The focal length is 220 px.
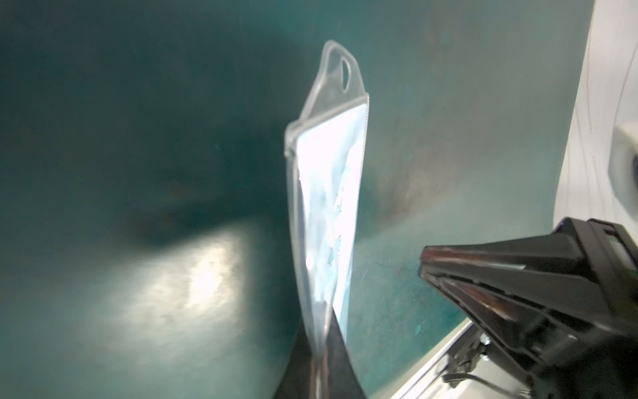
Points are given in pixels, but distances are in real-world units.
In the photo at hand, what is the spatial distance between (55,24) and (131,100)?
2.9cm

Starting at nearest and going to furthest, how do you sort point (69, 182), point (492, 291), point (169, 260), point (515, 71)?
point (69, 182) → point (169, 260) → point (492, 291) → point (515, 71)

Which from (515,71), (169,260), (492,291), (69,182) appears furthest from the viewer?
(515,71)

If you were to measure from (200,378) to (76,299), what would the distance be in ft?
0.262

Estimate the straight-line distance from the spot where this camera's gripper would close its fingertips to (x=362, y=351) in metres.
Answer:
0.156

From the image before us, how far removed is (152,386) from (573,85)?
616 mm

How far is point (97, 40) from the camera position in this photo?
0.084m

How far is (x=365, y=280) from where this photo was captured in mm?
193

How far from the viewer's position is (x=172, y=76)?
98 mm

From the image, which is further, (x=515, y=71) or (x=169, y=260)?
(x=515, y=71)

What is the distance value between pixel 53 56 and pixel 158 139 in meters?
0.039

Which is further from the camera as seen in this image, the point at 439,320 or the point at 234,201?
the point at 439,320

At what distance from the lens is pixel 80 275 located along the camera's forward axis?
0.316 ft

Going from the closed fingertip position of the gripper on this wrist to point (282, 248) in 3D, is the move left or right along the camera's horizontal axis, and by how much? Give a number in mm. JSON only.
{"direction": "left", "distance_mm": 22}

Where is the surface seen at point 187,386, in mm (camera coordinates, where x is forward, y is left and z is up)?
(132, 76, -107)

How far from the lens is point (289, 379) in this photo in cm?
6.0

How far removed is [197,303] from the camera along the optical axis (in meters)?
0.125

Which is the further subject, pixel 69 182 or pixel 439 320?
pixel 439 320

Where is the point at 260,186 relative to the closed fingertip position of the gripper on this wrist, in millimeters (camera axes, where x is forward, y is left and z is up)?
(33, 32, 55)

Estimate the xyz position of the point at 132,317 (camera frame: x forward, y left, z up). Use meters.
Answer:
(0.110, 0.090, -0.057)

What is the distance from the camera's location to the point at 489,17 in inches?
8.12

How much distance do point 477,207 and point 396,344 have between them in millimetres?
177

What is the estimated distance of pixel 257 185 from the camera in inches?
5.03

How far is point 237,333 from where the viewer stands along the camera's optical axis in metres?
0.141

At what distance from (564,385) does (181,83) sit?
23.1 cm

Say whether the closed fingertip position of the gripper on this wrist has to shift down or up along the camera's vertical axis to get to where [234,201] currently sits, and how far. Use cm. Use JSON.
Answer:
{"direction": "up", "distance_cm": 4.6}

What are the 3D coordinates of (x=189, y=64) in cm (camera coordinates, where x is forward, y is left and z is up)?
(10.0, 5.7, 5.5)
